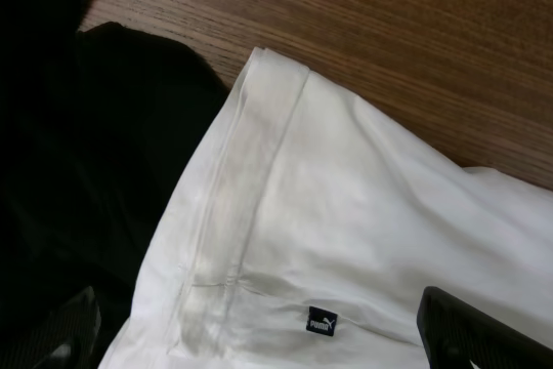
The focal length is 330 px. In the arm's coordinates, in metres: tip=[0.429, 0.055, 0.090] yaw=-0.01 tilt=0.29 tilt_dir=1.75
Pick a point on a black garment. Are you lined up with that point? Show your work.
Black garment: at (74, 113)
Going straight down, the gripper lands at: (268, 219)
Gap right in the picture ~ -0.097 m
Gap up in the picture ~ 0.055 m
Picture right, in the arm's axes = (cos(yaw), sin(yaw)) = (cos(-0.01), sin(-0.01)) = (1.000, -0.010)
Picture up, in the arm's axes = (-sin(yaw), cos(yaw)) = (0.010, 1.000)
Move = gap right * picture right + gap up * picture up = -0.097 * (1.000, -0.010) + 0.055 * (0.010, 1.000) = (-0.096, 0.056) m
New position = tip + move = (0.429, 0.055) + (-0.096, 0.056) = (0.333, 0.111) m
Distance to move = sqrt((-0.096)**2 + 0.056**2) = 0.111 m
Lined up (within 0.02 m)? 0.111 >= 0.02, so no
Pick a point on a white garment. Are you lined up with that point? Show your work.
White garment: at (325, 216)
Going straight down, the gripper lands at: (268, 219)
Gap right in the picture ~ 0.032 m
Gap up in the picture ~ -0.001 m
Picture right, in the arm's axes = (cos(yaw), sin(yaw)) = (cos(-0.01), sin(-0.01)) = (1.000, -0.010)
Picture up, in the arm's axes = (-sin(yaw), cos(yaw)) = (0.010, 1.000)
Move = gap right * picture right + gap up * picture up = 0.032 * (1.000, -0.010) + (-0.001) * (0.010, 1.000) = (0.032, -0.001) m
New position = tip + move = (0.429, 0.055) + (0.032, -0.001) = (0.461, 0.054) m
Distance to move = sqrt(0.032**2 + (-0.001)**2) = 0.032 m
Lined up (within 0.02 m)? 0.032 >= 0.02, so no
